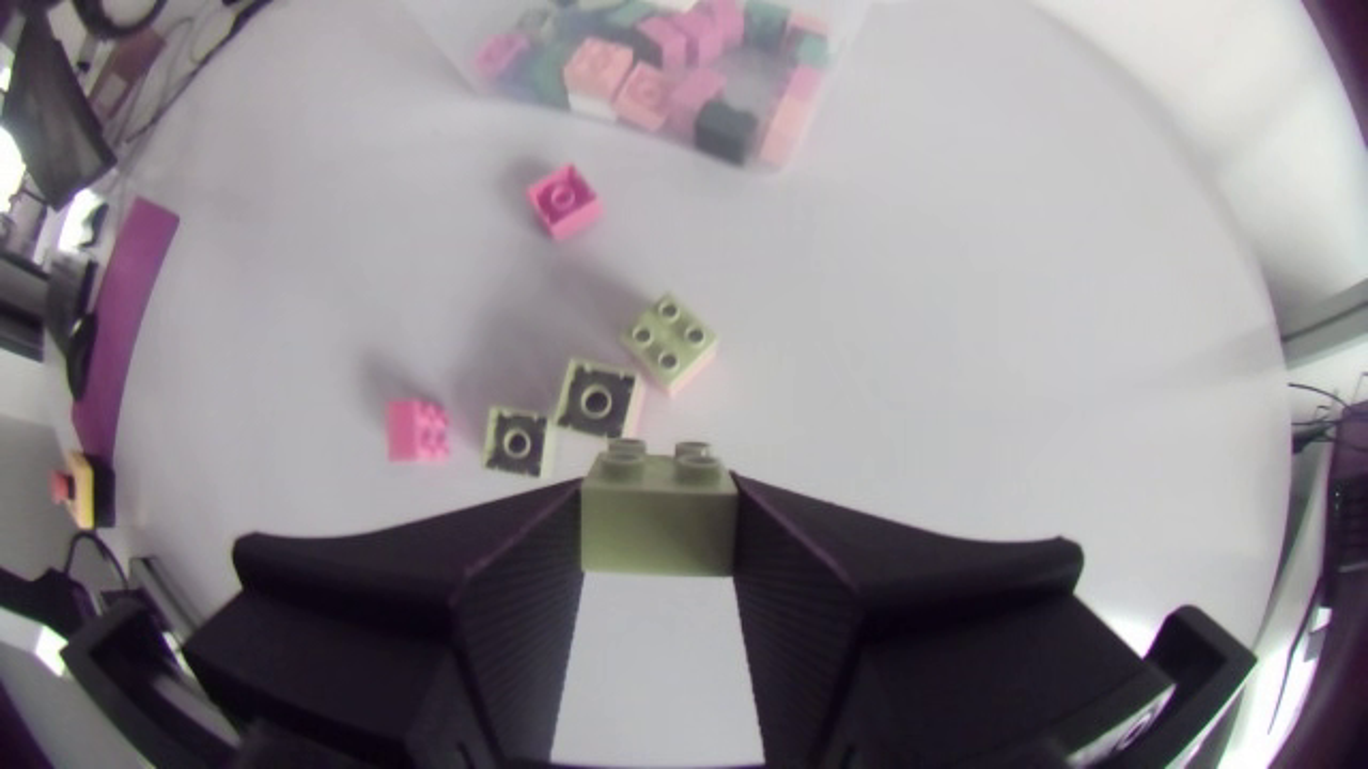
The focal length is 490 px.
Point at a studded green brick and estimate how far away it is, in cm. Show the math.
Location: (672, 342)
Opposite edges: (642, 315), (698, 370)
Apparent size = √((698 - 642)² + (370 - 315)²) = 78 px
Real size ≈ 3.5 cm
Distance = focal length × real size / apparent size = 490 × 3.5 / 78 = 22.0 cm
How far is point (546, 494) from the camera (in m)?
0.080
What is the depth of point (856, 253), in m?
0.258
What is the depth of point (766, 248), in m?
0.261
